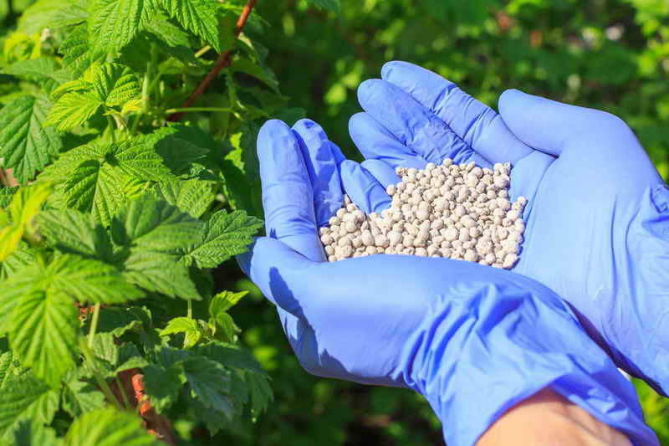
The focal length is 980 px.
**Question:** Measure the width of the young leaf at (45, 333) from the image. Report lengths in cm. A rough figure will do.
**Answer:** roughly 4 cm

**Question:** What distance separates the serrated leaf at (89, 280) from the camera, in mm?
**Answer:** roughly 501 mm

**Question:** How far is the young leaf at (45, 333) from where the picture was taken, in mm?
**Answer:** roughly 496 mm

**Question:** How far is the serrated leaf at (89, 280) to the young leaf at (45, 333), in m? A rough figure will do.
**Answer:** roughly 0.03 m

